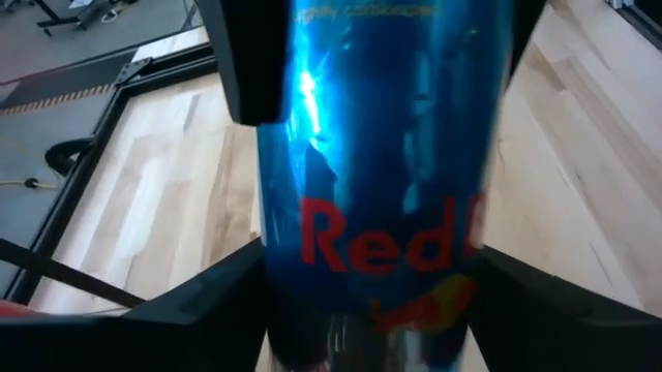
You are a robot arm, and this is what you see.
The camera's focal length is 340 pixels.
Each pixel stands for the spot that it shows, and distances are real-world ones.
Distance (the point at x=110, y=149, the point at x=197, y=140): 160 mm
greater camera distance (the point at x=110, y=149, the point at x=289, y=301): The point at x=110, y=149
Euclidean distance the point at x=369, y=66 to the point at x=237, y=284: 50 mm
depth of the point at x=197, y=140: 472 mm
